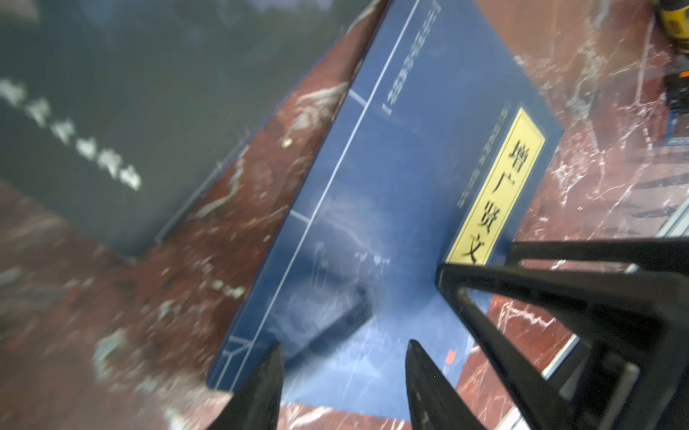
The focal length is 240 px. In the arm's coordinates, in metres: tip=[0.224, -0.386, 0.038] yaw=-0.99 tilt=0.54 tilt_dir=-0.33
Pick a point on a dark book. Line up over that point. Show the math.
Dark book: at (93, 111)
Spot straight below the gripper: (330, 329)
Offset right in the image ≈ -0.073 m
Offset up in the image ≈ 0.082 m
Image right, in the arm's axes = (cos(yaw), sin(yaw)) = (cos(-0.99), sin(-0.99)) = (0.549, -0.836)
Image up, in the arm's axes = (-sin(yaw), cos(yaw)) = (0.836, 0.549)
Move = offset right × image right + offset up × image up = -0.073 × (0.549, -0.836) + 0.082 × (0.836, 0.549) = (0.028, 0.106) m
New position = tip + move = (0.224, -0.386) + (0.028, 0.106) = (0.252, -0.280) m
Distance to move = √(0.028² + 0.106²) = 0.110 m
Lined up already (within 0.02 m)? 0.110 ≥ 0.02, so no
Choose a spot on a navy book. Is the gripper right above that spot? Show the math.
Navy book: at (391, 186)
Spot straight below the gripper: (330, 329)
Offset right in the image ≈ 0.030 m
Offset up in the image ≈ 0.059 m
Image right, in the arm's axes = (cos(yaw), sin(yaw)) = (cos(-0.99), sin(-0.99)) = (0.549, -0.836)
Image up, in the arm's axes = (-sin(yaw), cos(yaw)) = (0.836, 0.549)
Move = offset right × image right + offset up × image up = 0.030 × (0.549, -0.836) + 0.059 × (0.836, 0.549) = (0.066, 0.007) m
New position = tip + move = (0.224, -0.386) + (0.066, 0.007) = (0.290, -0.379) m
Distance to move = √(0.066² + 0.007²) = 0.066 m
Lined up (within 0.02 m)? 0.066 ≥ 0.02, so no
